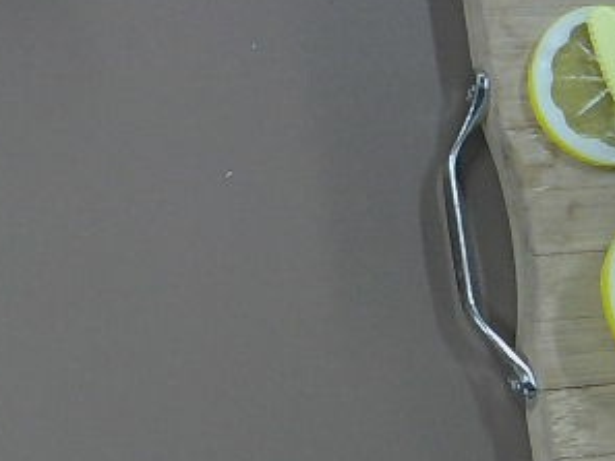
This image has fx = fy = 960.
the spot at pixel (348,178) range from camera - 0.337 metres.
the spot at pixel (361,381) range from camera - 0.324 metres.
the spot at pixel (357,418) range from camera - 0.321 metres.
